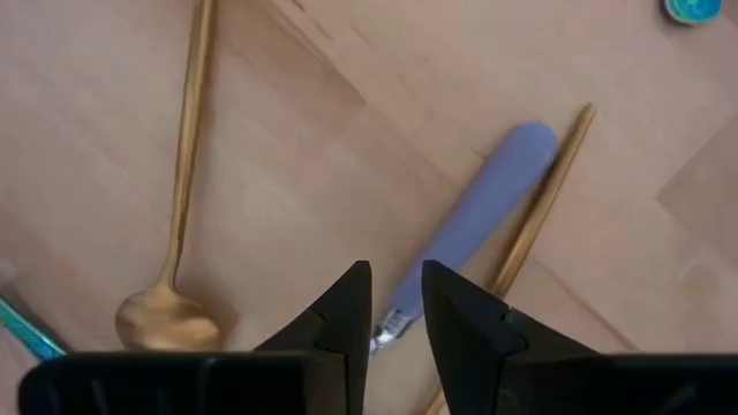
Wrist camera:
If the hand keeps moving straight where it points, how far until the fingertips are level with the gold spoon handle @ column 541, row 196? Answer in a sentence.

Projected onto the approach axis, the distance from the fingertips to the gold spoon handle @ column 541, row 196 comes to 1.4 in.

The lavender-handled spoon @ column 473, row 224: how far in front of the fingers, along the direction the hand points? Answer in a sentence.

The axial distance from the jaws to the lavender-handled spoon @ column 473, row 224 is 1.2 in.

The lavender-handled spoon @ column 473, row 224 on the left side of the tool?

no

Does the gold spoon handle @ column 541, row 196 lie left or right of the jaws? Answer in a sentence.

With respect to the fingers, the gold spoon handle @ column 541, row 196 is located on the right.

